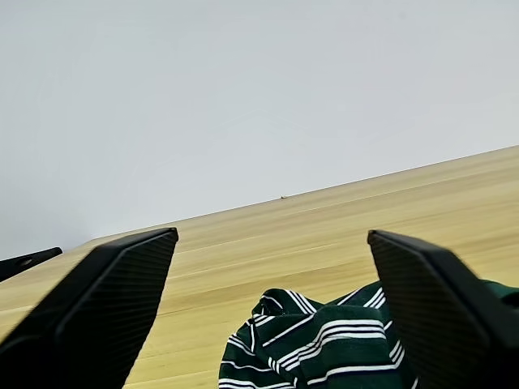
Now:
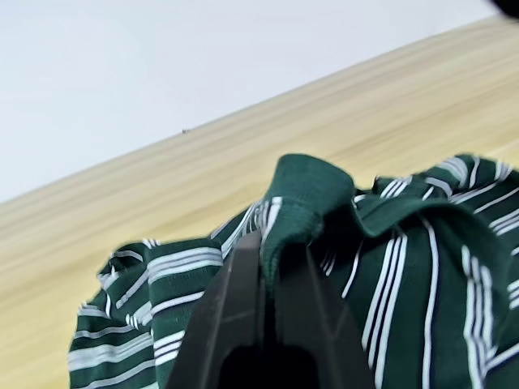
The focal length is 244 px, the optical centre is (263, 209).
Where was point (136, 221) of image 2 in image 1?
[249, 269]
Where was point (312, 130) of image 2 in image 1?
[425, 215]
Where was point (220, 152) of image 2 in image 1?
[322, 221]
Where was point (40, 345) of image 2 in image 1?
[172, 363]
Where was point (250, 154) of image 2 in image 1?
[355, 228]
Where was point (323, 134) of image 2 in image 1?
[439, 221]
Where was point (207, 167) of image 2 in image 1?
[311, 233]
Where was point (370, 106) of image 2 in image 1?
[492, 202]
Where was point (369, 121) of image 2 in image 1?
[495, 217]
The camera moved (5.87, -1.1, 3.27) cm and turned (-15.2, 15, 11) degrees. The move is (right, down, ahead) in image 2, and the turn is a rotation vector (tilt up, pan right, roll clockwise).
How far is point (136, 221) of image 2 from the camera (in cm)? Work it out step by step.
Match in image 1: (249, 269)
Lens distortion: small
With the camera's turn undone = (249, 269) rotated by (15.2, -15, -11) degrees = (190, 212)
Parallax in x = 190 - 136 = 54 px
Pixels from centre = 190 - 263 = -73 px
Depth = (focal length * move right - pixels from centre * move ahead) / parallax = (244 * 5.87 - (-73) * 3.27) / 54 = (1432.28 - (-238.71)) / 54 = 1670.99 / 54 = 30.9 cm
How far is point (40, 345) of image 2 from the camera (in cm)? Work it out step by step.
Match in image 1: (172, 363)
Lens distortion: small
With the camera's turn undone = (172, 363) rotated by (15.2, -15, -11) degrees = (135, 316)
Parallax in x = 135 - 40 = 95 px
Pixels from centre = 135 - 263 = -128 px
Depth = (focal length * move right - pixels from centre * move ahead) / parallax = (244 * 5.87 - (-128) * 3.27) / 95 = (1432.28 - (-418.56)) / 95 = 1850.84 / 95 = 19.5 cm
